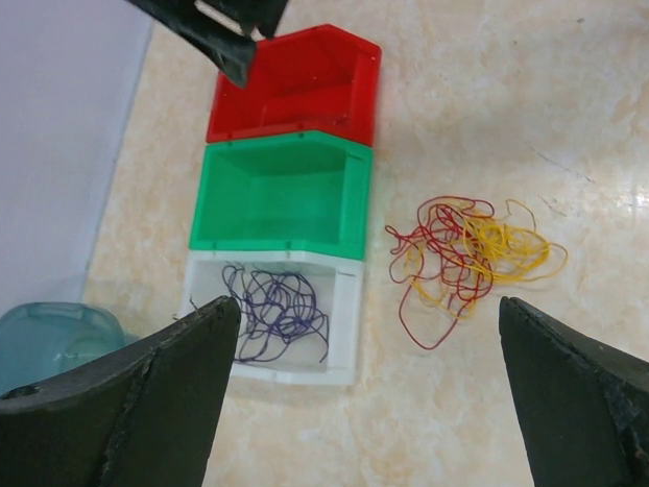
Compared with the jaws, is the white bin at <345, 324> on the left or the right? Left
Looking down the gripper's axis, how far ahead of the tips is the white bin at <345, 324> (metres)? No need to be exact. 0.14 m
